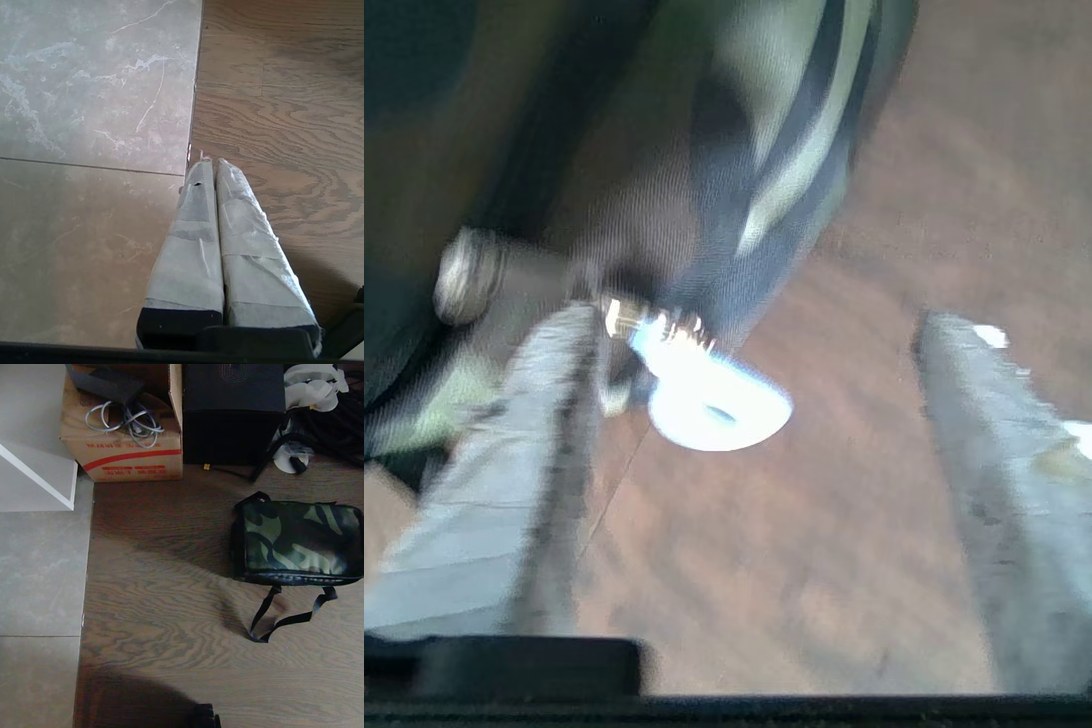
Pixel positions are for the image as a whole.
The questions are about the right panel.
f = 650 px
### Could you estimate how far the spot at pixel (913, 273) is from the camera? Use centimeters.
25.3

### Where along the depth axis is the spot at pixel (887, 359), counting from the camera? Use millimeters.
256

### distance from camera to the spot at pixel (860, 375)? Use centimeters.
26.0

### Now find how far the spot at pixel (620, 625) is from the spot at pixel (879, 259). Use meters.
0.203

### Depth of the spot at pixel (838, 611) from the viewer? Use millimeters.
264

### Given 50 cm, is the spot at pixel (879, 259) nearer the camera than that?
Yes

